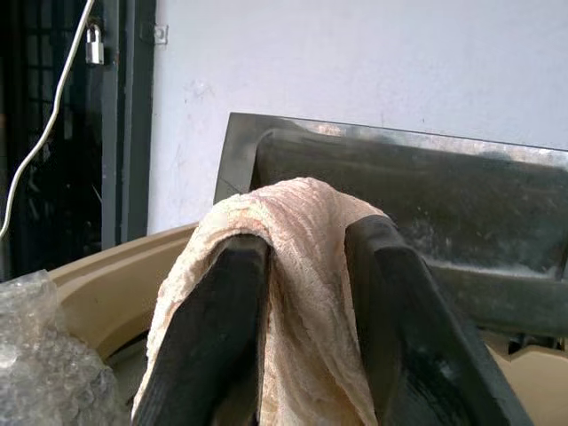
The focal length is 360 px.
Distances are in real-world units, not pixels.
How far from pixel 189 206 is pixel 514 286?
1.916 feet

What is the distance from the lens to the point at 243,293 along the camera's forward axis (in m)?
0.06

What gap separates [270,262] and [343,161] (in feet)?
1.02

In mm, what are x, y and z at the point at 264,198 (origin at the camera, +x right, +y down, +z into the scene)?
(-5, -2, 86)

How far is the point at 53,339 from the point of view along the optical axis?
0.23 meters

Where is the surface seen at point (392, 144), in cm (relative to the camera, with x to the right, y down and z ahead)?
(10.9, -6.4, 36.0)

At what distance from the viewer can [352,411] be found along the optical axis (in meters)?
0.09

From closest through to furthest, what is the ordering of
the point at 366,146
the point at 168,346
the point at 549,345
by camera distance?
1. the point at 168,346
2. the point at 549,345
3. the point at 366,146

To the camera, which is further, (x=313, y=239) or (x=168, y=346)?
(x=313, y=239)

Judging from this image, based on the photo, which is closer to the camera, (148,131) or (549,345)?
(549,345)

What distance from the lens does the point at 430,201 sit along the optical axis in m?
0.34

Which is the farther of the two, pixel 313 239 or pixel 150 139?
pixel 150 139

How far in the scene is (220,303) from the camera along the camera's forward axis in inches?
2.43

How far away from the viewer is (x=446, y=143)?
34.0 cm

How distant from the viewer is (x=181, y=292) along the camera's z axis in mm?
83

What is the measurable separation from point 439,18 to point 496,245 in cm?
37.4

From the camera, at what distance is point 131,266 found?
34.3 cm

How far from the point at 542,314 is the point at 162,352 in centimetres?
32.1

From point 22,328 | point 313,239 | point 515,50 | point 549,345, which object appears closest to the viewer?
point 313,239

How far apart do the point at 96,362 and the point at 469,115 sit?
1.740 ft

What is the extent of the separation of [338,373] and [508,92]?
0.54m

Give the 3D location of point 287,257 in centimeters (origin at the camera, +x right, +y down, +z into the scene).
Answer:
(0.1, 1.0, 7.7)

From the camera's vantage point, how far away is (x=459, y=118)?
1.697 ft
